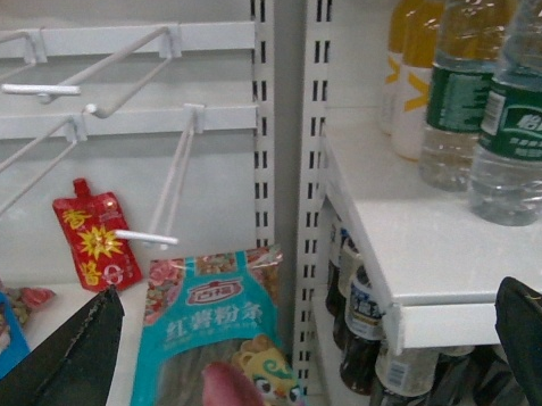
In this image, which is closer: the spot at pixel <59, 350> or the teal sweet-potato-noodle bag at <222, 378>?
The spot at pixel <59, 350>

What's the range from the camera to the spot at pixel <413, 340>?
312 millimeters

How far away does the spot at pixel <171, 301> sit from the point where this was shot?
634 millimeters

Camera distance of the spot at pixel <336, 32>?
557 millimeters

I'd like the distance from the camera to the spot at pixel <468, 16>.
376 millimeters

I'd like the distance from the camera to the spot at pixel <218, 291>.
620 millimeters

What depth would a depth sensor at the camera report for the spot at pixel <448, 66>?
396 millimeters

